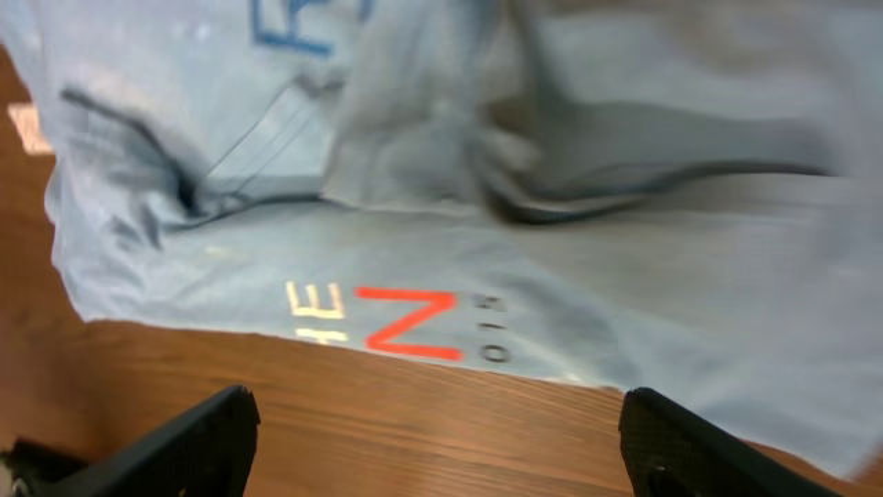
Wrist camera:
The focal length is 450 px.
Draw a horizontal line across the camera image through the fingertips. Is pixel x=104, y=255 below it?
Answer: No.
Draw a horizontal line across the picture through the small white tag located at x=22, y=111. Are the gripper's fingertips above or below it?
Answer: The gripper's fingertips appear below the small white tag located at x=22, y=111 in the picture.
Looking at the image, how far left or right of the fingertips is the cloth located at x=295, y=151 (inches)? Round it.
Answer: My estimate is 3 inches to the left.
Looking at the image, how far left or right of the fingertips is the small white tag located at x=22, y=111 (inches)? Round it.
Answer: My estimate is 9 inches to the left.
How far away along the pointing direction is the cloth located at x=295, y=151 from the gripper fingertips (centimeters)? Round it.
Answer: Still 15 centimeters.
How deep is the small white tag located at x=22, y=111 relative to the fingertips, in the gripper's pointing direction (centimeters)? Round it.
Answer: About 19 centimeters.
